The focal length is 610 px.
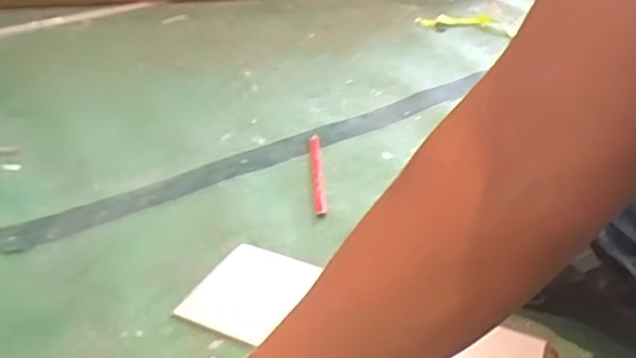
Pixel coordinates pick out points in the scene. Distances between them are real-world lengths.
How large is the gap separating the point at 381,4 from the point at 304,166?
0.607 meters

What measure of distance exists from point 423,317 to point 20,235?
47.3cm

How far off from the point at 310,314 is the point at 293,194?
0.360m

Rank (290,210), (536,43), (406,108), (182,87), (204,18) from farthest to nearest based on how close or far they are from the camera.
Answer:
(204,18), (182,87), (406,108), (290,210), (536,43)

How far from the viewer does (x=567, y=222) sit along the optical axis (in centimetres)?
28.6

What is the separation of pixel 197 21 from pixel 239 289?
74.3 centimetres

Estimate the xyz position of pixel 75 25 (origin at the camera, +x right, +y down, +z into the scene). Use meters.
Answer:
(-0.414, -0.262, 1.042)

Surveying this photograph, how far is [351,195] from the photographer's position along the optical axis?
2.191 feet

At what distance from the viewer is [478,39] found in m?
1.037

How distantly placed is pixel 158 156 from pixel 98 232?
0.490 feet

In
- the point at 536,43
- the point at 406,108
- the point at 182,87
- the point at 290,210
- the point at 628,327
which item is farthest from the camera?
the point at 182,87

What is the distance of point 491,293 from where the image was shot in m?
0.300

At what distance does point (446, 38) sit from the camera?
1.050 meters

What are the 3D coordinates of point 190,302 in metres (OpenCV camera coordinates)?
(-0.112, 0.109, 0.538)

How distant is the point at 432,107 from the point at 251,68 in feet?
0.952

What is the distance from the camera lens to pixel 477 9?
3.786 feet

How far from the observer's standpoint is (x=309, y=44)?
3.290 feet

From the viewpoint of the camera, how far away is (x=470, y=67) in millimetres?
930

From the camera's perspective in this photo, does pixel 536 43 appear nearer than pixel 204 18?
Yes

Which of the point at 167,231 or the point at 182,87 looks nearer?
the point at 167,231

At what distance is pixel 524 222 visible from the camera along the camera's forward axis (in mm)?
284

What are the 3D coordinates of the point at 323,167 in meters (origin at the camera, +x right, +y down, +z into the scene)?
(0.006, -0.014, 0.713)
